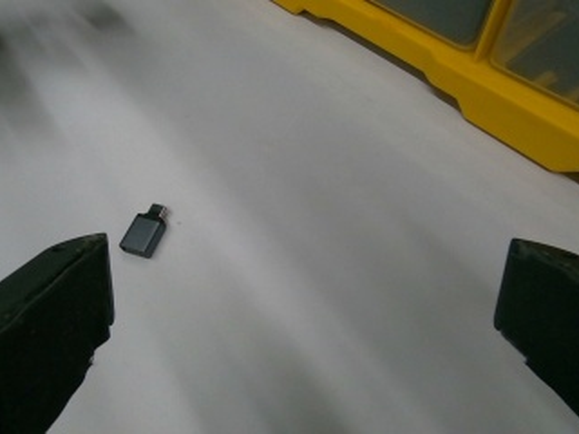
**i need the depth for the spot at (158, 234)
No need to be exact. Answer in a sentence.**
It's roughly 0.18m from the lens.

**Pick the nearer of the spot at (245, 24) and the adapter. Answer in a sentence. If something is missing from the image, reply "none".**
I'd say the adapter.

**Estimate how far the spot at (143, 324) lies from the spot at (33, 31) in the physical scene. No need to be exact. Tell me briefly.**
Straight line: 0.26m.

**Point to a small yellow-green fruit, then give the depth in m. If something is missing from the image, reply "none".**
none

